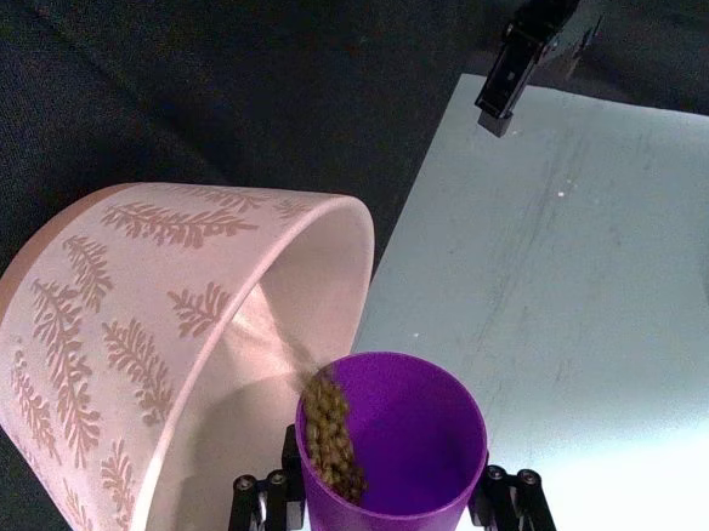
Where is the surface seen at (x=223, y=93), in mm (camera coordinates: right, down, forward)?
(-52, -68, 188)

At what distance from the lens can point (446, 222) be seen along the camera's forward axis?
84.2 cm

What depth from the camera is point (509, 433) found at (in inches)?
29.39

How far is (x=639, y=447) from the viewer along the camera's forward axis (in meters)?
0.71

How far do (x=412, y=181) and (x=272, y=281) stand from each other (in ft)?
1.21

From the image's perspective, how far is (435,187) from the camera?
86.1 cm

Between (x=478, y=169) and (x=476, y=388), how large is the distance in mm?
380

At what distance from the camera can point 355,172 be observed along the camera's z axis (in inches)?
14.56

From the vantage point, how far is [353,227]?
0.544 ft

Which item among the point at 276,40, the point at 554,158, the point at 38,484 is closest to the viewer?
the point at 38,484

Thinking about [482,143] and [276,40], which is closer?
[276,40]

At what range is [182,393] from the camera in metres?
0.09

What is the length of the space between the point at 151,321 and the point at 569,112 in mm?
903

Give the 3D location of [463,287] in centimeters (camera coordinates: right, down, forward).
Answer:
(18.3, 3.8, 81.0)

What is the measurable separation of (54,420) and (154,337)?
0.113ft

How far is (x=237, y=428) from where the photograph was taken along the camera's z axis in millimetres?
202

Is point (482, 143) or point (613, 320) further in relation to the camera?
point (482, 143)

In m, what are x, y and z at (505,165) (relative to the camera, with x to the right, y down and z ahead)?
(0.266, -0.177, 0.844)

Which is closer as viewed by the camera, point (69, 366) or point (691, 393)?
point (69, 366)

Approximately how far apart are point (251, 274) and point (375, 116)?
0.29 meters

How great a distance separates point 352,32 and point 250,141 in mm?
108

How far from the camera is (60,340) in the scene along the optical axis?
0.359 ft

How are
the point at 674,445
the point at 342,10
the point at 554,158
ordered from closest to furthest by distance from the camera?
the point at 342,10 → the point at 674,445 → the point at 554,158
